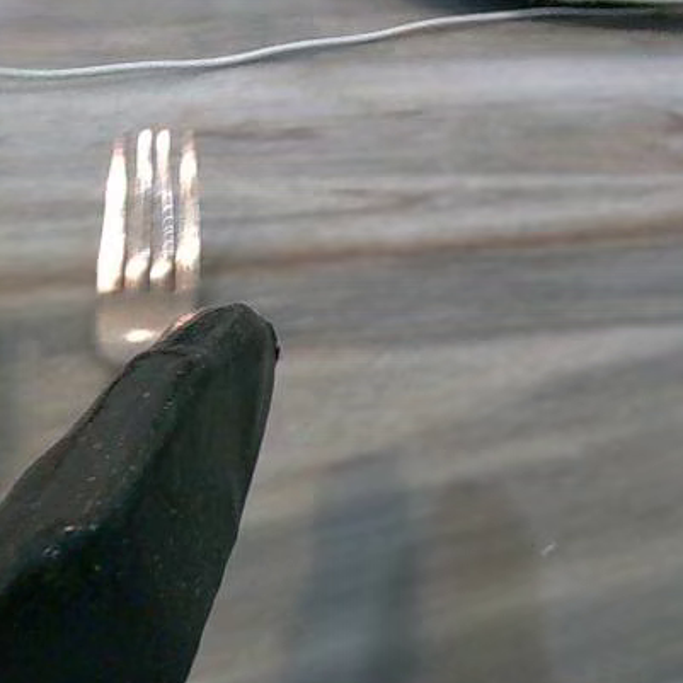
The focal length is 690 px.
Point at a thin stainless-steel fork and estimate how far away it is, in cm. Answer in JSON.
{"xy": [147, 261], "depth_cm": 18.3}
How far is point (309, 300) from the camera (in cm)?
18.0
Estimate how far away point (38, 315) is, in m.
0.167
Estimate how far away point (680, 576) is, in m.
0.132
